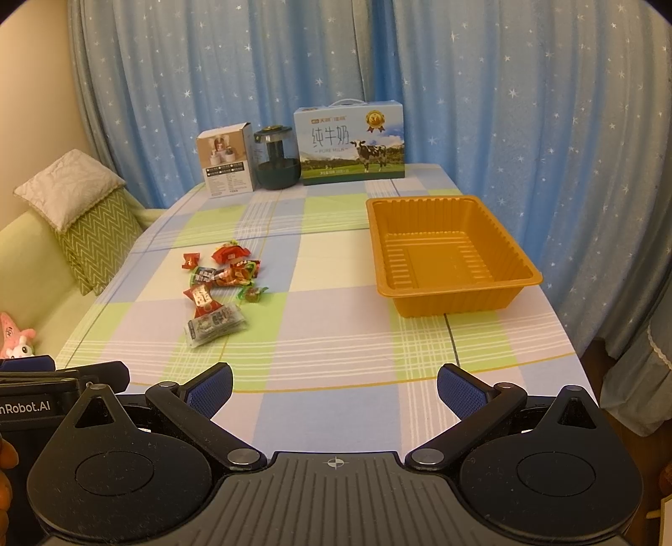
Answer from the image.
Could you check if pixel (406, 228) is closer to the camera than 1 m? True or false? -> true
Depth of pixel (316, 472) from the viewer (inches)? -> Close to 2.1 in.
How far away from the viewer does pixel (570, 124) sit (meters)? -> It's about 0.692 m away.
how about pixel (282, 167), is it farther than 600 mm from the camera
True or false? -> true
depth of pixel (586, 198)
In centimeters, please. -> Close to 81.3 cm.
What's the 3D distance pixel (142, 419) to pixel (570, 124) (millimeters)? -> Straight line: 1174 mm.
